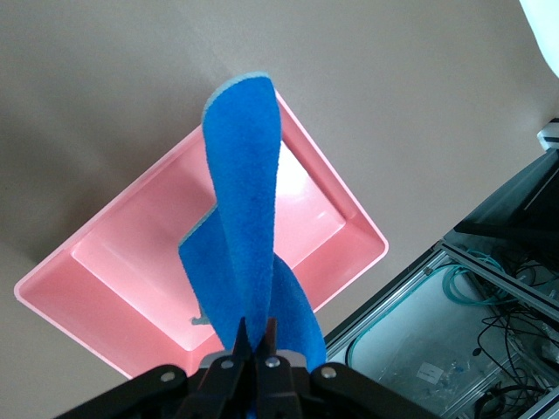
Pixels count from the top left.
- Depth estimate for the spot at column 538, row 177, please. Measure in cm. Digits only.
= 140.7
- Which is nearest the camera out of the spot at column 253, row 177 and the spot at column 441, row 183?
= spot at column 253, row 177
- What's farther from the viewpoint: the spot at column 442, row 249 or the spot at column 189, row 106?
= spot at column 442, row 249
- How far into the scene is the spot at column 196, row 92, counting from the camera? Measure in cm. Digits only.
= 39.7
